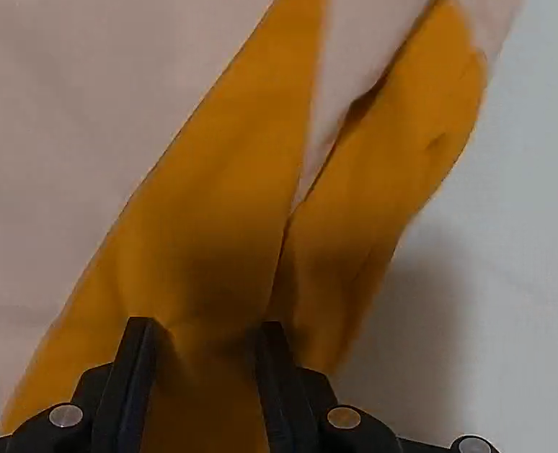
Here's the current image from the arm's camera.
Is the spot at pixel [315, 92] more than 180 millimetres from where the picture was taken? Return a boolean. False
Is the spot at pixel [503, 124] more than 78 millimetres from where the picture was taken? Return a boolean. True
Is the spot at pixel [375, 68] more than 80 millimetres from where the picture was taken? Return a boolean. True
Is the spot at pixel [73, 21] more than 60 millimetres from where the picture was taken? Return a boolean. True
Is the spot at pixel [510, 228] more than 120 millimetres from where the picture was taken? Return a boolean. True
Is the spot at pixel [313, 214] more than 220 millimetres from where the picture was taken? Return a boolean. False
